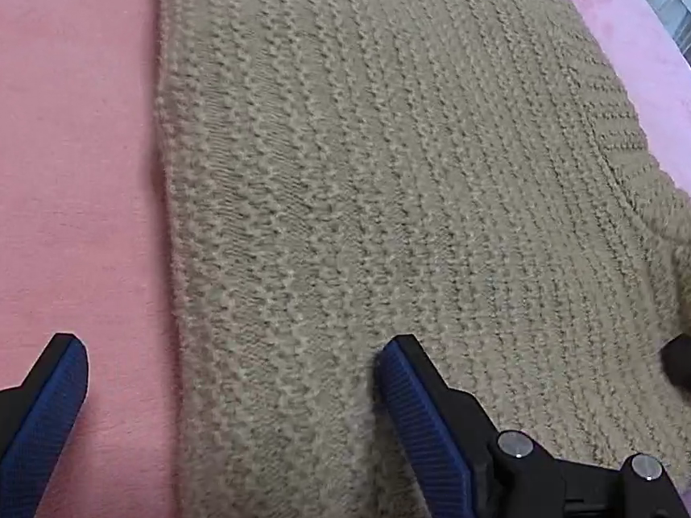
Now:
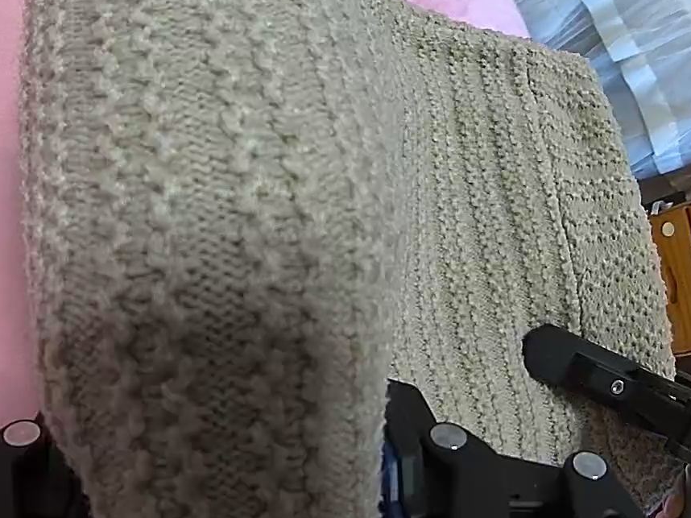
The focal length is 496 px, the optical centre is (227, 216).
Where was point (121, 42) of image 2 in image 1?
moved
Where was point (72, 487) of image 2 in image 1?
on the gripper
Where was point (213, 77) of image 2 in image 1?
moved
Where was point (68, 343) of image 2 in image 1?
moved
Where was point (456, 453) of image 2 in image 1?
on the gripper
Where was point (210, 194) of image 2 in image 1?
moved
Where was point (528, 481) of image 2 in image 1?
on the gripper
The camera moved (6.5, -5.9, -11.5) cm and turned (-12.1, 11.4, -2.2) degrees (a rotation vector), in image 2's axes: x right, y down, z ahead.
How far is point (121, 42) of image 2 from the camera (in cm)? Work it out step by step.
Same point in image 1: it moved, so can't triangulate
Depth ≈ 7.1 cm
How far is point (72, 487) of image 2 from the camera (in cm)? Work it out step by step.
Same point in image 1: it moves with the camera, so can't triangulate
Depth ≈ 7.1 cm
